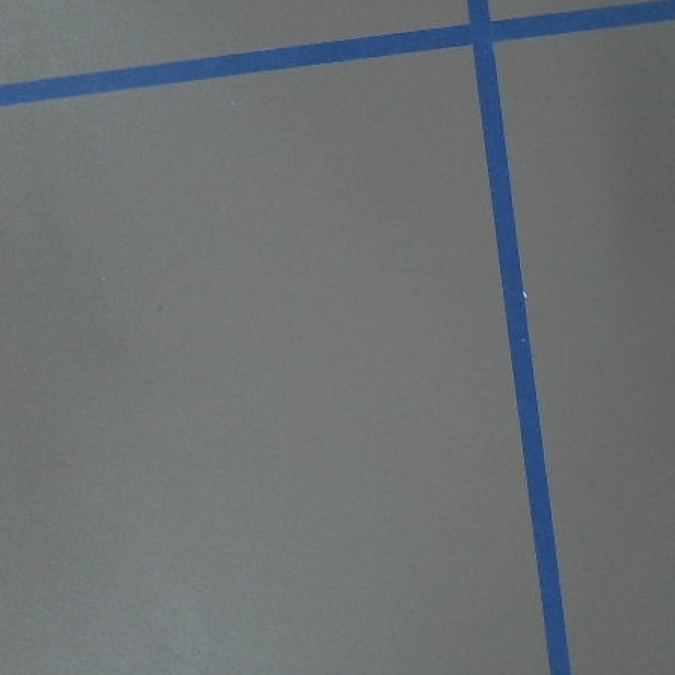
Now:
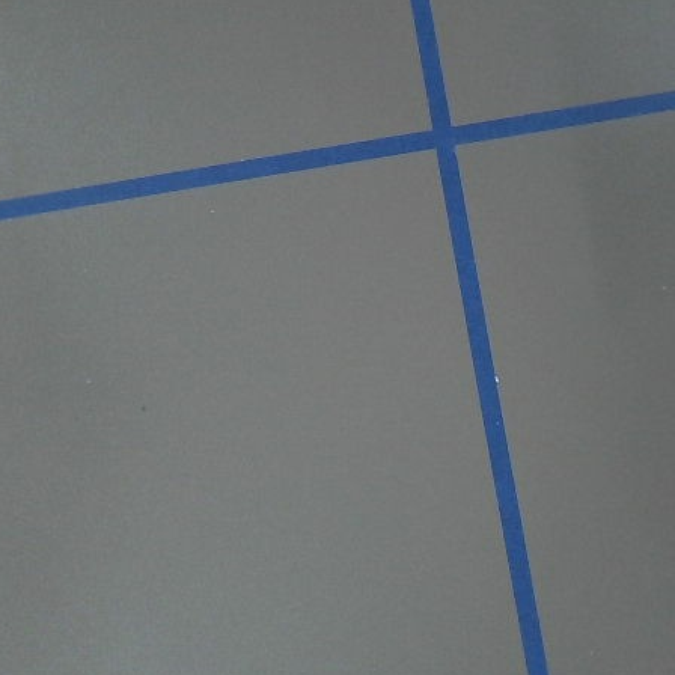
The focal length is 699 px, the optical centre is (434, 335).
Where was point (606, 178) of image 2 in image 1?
[652, 85]
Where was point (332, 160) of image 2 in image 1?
[361, 53]
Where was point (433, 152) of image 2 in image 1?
[469, 49]
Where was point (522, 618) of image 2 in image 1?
[537, 534]
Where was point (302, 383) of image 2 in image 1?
[323, 290]
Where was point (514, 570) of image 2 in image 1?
[532, 486]
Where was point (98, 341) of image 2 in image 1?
[113, 237]
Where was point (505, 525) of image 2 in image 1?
[525, 442]
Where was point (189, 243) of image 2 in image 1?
[207, 137]
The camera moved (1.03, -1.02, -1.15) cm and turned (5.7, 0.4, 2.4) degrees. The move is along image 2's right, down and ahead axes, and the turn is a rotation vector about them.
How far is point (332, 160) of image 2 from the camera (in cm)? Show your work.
Match in image 1: (361, 53)
Lens distortion: small
Without the rotation = (361, 53) rotated by (-5.7, -0.4, -2.4) degrees = (349, 134)
Shift in y = 134 - 160 = -26 px
Pixels from centre = 134 - 335 = -201 px
Depth = (focal length * move down - pixels from centre * move ahead) / shift = (699 * (-1.02) - (-201) * (-1.15)) / (-26) = (-712.98 - 231.15) / (-26) = -944.13 / (-26) = 36.3 cm
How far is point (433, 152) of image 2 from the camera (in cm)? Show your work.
Match in image 1: (469, 49)
Lens distortion: small
Without the rotation = (469, 49) rotated by (-5.7, -0.4, -2.4) degrees = (453, 126)
Shift in y = 126 - 152 = -26 px
Pixels from centre = 126 - 335 = -209 px
Depth = (focal length * move down - pixels from centre * move ahead) / shift = (699 * (-1.02) - (-209) * (-1.15)) / (-26) = (-712.98 - 240.35) / (-26) = -953.33 / (-26) = 36.7 cm
